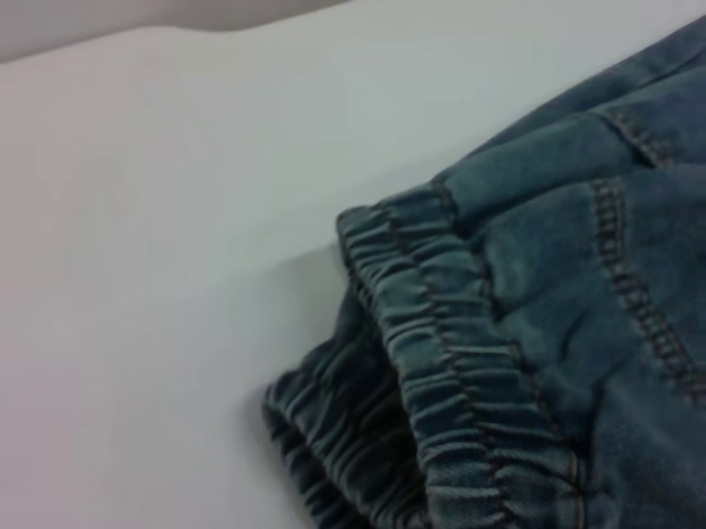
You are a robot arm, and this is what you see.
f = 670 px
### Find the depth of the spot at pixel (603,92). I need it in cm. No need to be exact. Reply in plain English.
The depth of the spot at pixel (603,92) is 31 cm.

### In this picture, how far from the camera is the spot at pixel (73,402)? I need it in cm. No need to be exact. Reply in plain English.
Along the camera's viewing axis, the spot at pixel (73,402) is 25 cm out.

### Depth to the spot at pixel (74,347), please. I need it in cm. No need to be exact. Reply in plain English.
From the lens, the spot at pixel (74,347) is about 26 cm away.

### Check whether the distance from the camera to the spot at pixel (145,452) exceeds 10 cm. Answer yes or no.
Yes

